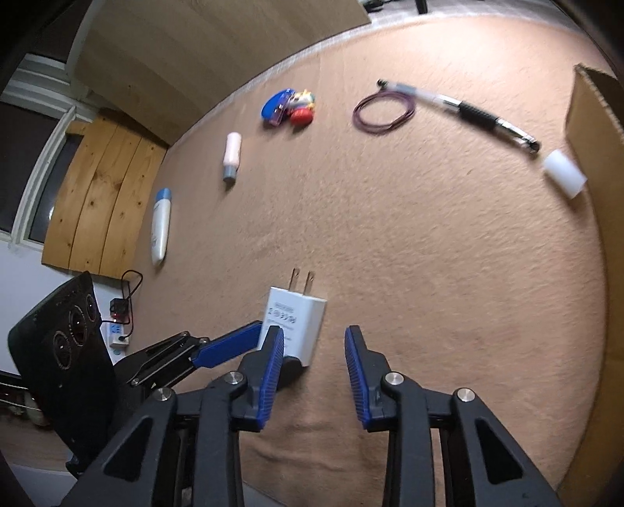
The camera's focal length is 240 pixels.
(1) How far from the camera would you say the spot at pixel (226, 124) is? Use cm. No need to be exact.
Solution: roughly 32cm
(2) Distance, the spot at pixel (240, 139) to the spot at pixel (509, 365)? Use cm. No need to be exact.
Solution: roughly 34cm
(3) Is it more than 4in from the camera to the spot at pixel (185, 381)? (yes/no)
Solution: yes
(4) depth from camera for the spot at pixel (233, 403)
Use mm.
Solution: roughly 69mm
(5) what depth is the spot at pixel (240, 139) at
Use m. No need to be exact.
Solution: roughly 0.26m
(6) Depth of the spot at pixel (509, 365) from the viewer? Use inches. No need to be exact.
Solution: roughly 4in
